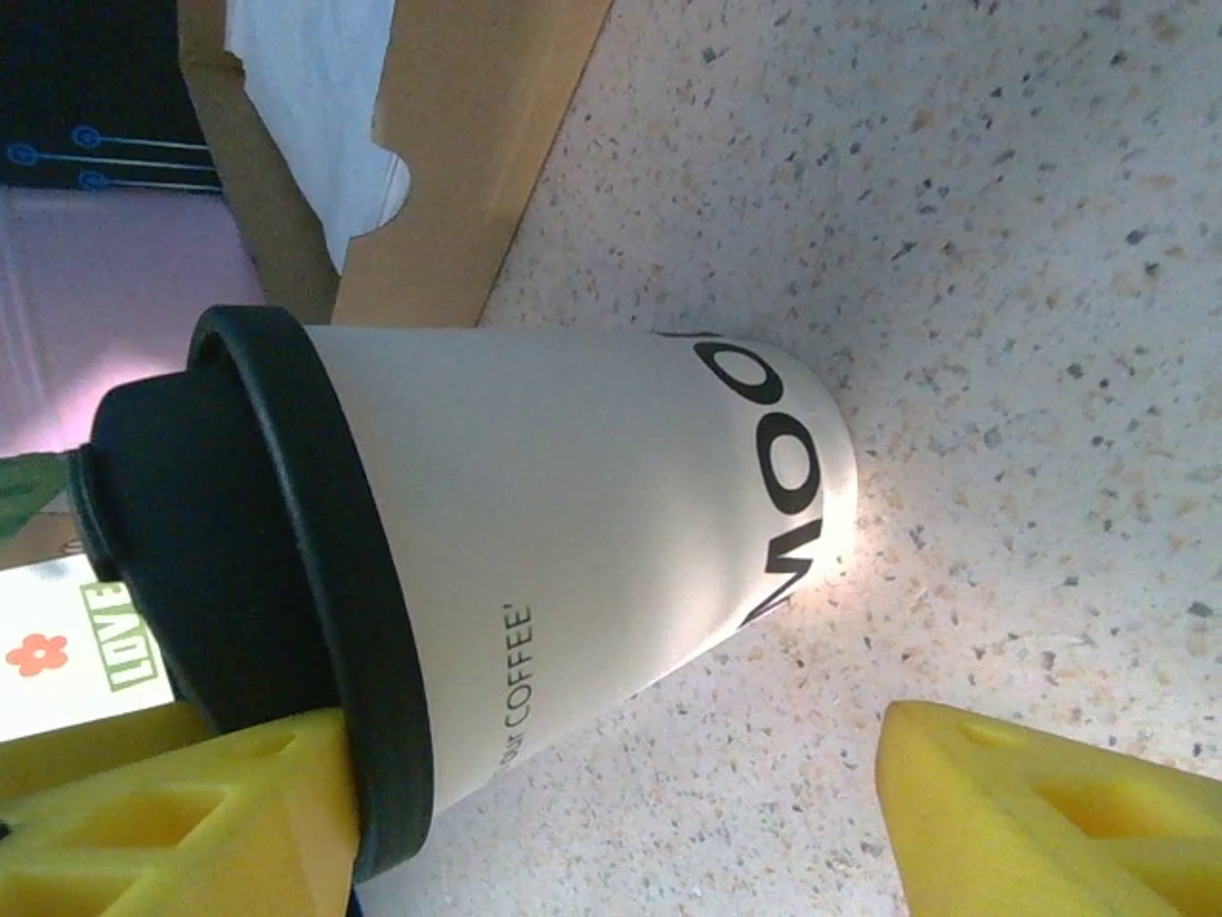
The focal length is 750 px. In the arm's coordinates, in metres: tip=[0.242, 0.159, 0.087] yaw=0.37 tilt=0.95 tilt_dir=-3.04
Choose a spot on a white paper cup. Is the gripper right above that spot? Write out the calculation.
White paper cup: pixel (575, 518)
Where the gripper would land: (972, 584)
Offset right in the image: about -0.014 m
Offset up in the image: about 0.025 m
Image right, in the arm's axes = (cos(yaw), sin(yaw)) = (cos(0.37), sin(0.37)) = (0.932, 0.362)
Image up, in the arm's axes = (-sin(yaw), cos(yaw)) = (-0.362, 0.932)
Move = offset right * image right + offset up * image up = -0.014 * (0.932, 0.362) + 0.025 * (-0.362, 0.932) = (-0.022, 0.018) m
Goal = tip + move = (0.242, 0.159) + (-0.022, 0.018) = (0.220, 0.177) m
Distance to move = sqrt((-0.022)^2 + 0.018^2) = 0.028 m
Lined up (within 0.02 m)? 0.028 >= 0.02, so no
